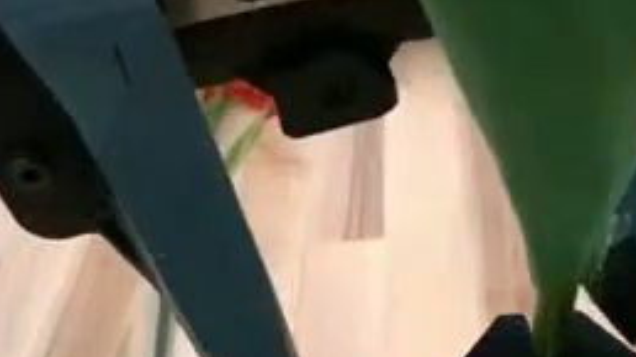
Query: Is it the case that pixel (299, 161) lies farther from the camera than pixel (141, 195)? Return a boolean.
Result: True
Query: pixel (284, 212) or pixel (53, 220) nearer to camera
Reply in plain English.
Result: Pixel (53, 220), by the look of it.
Query: Tell which is farther away: pixel (459, 124) or pixel (467, 286). Reply in plain English.
Result: I think pixel (459, 124).
Query: From the camera, how far is pixel (356, 168)? Reply in plain English.
Result: Its depth is about 0.493 meters.
Query: Kindly provide the distance between pixel (467, 286) and pixel (299, 161). Reply in plain English.
Result: I'd say 0.156 meters.
